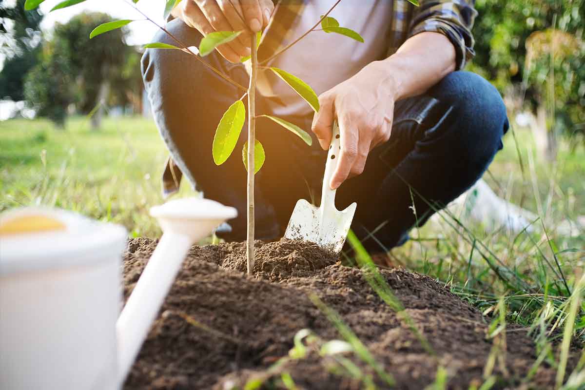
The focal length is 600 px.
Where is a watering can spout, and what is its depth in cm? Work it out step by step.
Position in the image: (163, 269)
Edge pixels: (119, 383), (202, 199)
Size in the image = sqrt((202 - 119)**2 + (383 - 199)**2) = 202 px
Real size ~ 17.4 cm
Distance from the camera = focal length * real size / size in the image = 600 * 17.4 / 202 = 51.7 cm
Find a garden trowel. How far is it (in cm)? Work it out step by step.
Position in the image: (326, 213)
Edge pixels: (317, 243), (336, 121)
Size in the image = sqrt((336 - 317)**2 + (243 - 121)**2) = 123 px
Real size ~ 15.9 cm
Distance from the camera = focal length * real size / size in the image = 600 * 15.9 / 123 = 77.6 cm
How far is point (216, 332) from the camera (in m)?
0.533
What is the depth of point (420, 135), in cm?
97.7
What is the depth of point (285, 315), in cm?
55.5
